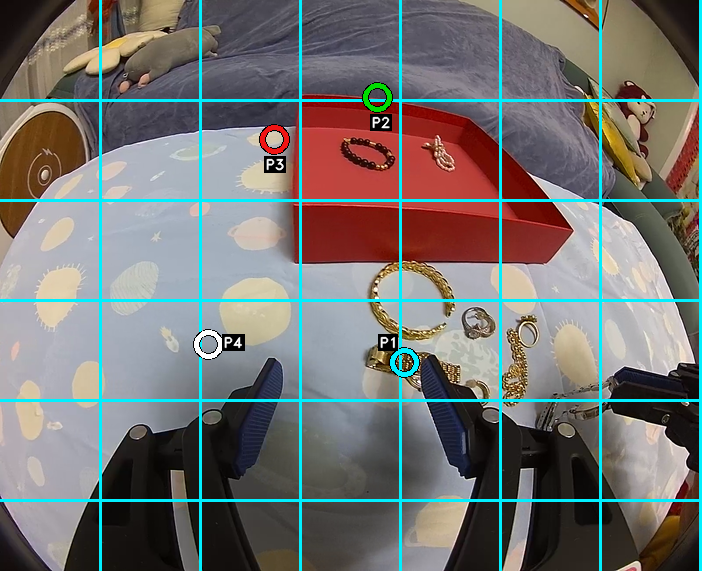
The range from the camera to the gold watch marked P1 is 14.9 cm.
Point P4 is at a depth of 14.1 cm.
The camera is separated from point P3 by 28.0 cm.
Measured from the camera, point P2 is 61.7 cm away.
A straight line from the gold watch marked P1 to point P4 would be 11.4 cm long.
